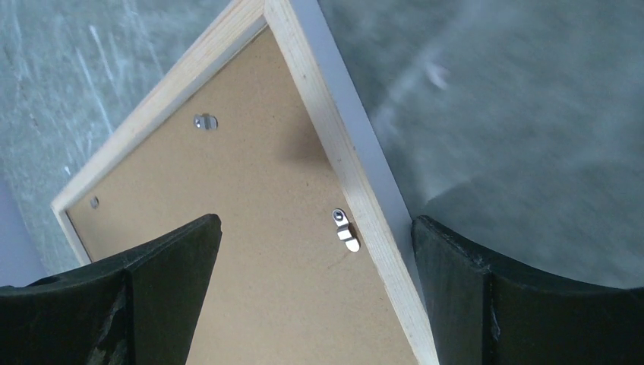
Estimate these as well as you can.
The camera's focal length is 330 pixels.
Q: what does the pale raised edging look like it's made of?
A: it looks like it's made of wood.
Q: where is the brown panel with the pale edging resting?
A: it's lying on a grey, scuffed surface.
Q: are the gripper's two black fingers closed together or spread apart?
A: spread apart
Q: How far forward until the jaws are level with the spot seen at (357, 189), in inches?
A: 0.4 in
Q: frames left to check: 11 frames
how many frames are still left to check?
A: there are 11 frames left to check.
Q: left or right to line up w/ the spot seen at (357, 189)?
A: right
